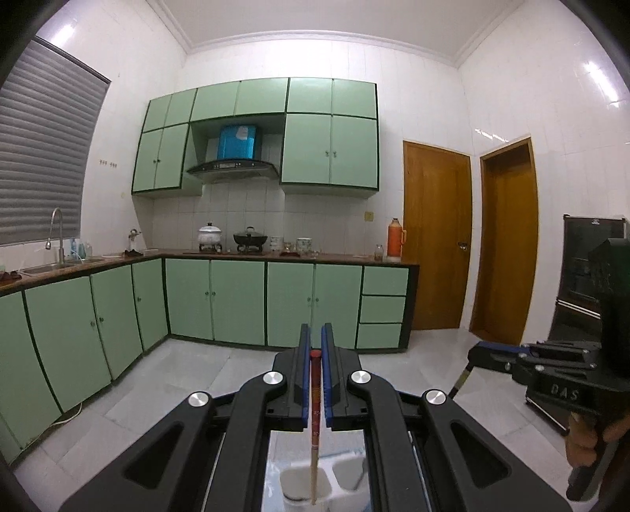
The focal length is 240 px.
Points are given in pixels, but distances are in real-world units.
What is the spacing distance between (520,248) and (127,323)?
3391 millimetres

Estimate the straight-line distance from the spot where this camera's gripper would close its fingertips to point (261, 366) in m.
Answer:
1.713

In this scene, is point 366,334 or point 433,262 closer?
point 366,334

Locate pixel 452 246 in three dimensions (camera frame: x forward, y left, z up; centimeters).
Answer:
(232.8, -149.4, 23.6)

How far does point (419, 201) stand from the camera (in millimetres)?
2256

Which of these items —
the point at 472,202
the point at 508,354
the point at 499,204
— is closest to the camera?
the point at 508,354

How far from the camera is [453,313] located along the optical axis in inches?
96.17

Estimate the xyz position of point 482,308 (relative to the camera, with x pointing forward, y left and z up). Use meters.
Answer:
(2.263, -1.914, -0.470)

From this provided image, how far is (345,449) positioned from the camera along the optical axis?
90.4 cm

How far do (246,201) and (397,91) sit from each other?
2087 millimetres

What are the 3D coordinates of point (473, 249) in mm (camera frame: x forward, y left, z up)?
(2309, -1786, 209)

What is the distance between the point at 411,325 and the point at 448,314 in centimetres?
93.5

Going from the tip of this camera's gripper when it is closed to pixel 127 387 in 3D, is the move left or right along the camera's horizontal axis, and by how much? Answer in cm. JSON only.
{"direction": "left", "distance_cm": 121.0}

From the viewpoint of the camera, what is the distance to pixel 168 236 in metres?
2.281

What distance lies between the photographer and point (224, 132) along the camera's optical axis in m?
1.866

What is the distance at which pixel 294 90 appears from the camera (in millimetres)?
1672

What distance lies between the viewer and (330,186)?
1.824 metres

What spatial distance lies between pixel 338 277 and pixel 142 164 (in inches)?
84.58

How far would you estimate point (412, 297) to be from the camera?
1.829 meters

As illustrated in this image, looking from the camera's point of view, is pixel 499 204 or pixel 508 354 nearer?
pixel 508 354

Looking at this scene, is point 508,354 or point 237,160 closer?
point 508,354

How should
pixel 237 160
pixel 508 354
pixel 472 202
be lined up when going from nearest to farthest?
pixel 508 354 < pixel 237 160 < pixel 472 202

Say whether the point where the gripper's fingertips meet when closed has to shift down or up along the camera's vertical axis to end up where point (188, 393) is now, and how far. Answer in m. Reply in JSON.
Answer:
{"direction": "down", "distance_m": 0.740}

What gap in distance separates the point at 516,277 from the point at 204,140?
3461mm

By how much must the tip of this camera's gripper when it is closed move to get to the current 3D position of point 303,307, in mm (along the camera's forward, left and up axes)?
(1710, 88, -268)

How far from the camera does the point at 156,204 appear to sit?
87.93 inches

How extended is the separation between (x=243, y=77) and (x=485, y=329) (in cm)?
399.6
